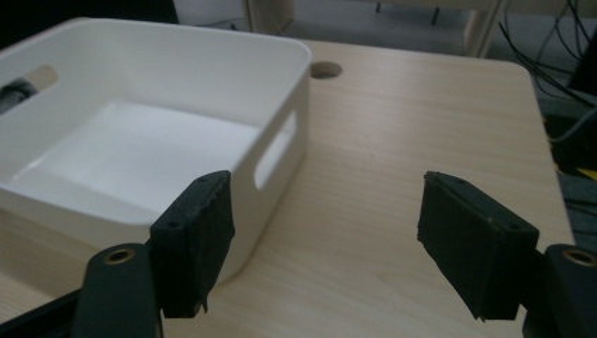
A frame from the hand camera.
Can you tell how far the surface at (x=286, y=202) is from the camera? 0.257 m
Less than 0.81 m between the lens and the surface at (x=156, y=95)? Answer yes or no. Yes
